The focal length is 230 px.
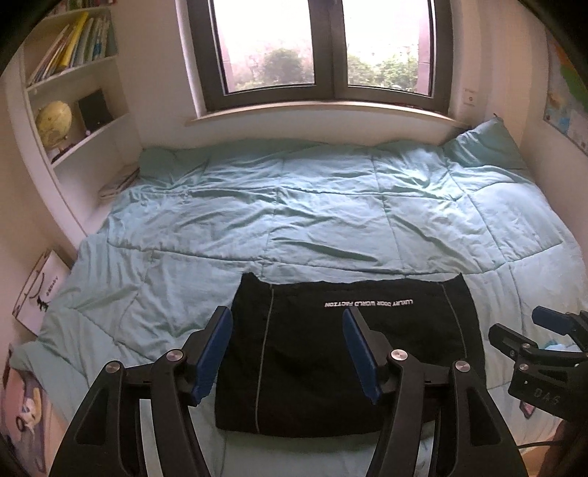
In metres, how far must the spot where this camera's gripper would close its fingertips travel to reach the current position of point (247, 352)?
0.28

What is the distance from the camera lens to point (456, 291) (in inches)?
15.58

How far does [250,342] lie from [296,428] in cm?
17.2

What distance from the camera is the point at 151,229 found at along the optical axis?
695 mm

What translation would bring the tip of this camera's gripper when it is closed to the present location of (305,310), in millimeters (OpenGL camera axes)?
(27, -76, -272)

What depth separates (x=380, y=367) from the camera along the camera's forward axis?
0.07m

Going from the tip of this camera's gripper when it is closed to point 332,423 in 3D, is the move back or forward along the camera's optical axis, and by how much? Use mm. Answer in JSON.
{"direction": "forward", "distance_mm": 140}

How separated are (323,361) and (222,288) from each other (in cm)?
30.5

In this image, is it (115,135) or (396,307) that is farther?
(115,135)

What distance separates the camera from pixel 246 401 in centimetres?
29.9

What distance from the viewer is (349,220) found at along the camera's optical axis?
653mm

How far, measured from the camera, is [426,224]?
61.5 centimetres

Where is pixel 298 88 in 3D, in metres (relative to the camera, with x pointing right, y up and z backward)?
(0.035, 0.721, -0.832)

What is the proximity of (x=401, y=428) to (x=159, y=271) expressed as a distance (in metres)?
0.66

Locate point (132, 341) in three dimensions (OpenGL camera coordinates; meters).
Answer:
(-0.384, -0.224, -0.420)

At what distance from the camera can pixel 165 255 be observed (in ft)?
1.99

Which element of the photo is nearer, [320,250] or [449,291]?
[449,291]

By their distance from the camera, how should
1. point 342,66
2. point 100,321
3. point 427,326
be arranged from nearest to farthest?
point 427,326, point 100,321, point 342,66

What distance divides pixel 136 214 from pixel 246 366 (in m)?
0.76

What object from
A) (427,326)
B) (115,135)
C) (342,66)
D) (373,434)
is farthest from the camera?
(115,135)

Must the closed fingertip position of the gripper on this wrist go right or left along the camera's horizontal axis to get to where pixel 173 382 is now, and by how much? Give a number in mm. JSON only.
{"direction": "left", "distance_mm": 40}

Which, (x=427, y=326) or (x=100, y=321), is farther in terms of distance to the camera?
(x=100, y=321)

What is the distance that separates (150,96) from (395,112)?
1122 mm

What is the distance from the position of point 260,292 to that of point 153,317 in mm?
291

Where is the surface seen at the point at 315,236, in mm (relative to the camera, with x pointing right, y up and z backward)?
(68, 37, -619)

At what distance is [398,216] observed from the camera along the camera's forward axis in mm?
654

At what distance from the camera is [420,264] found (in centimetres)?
53.4
